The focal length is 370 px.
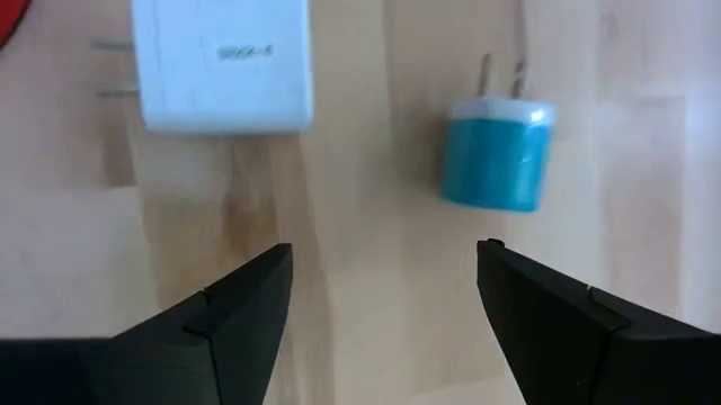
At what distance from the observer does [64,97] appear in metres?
0.12

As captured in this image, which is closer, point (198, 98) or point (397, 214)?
point (198, 98)

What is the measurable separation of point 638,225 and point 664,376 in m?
0.15

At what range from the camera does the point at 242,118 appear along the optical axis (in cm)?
10.2

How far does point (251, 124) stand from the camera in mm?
104

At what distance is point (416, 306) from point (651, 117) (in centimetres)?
13.3

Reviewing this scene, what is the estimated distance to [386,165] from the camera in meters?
0.14

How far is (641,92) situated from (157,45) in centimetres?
18.6

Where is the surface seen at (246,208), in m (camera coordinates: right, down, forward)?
(-0.040, 0.003, 0.131)

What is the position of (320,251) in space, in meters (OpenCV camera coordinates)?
(-0.014, 0.019, 0.138)

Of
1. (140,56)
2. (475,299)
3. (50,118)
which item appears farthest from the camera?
(475,299)

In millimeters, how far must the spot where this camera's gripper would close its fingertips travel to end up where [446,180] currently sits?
39

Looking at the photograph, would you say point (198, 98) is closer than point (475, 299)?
Yes

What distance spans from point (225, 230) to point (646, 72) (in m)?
0.18

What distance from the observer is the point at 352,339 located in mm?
145

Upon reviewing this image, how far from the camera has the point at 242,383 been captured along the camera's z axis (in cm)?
7.1

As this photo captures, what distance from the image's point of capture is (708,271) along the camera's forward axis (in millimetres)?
178

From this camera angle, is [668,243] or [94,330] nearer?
[94,330]

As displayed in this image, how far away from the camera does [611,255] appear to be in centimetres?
16.5

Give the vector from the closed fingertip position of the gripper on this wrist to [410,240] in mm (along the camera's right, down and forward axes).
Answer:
(10, -3, 36)

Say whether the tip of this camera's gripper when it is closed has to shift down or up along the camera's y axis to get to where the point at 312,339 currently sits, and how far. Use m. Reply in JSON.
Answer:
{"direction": "down", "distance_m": 0.035}

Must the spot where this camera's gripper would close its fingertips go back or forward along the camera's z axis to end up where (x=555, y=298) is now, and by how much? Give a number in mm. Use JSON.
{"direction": "back", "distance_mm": 38}

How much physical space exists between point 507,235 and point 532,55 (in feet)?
0.24

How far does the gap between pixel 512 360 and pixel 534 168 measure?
0.198 feet

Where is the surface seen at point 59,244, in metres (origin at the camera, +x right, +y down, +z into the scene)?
(-0.099, 0.015, 0.120)

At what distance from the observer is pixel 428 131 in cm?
14.1

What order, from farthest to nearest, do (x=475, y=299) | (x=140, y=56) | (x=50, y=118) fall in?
1. (x=475, y=299)
2. (x=50, y=118)
3. (x=140, y=56)
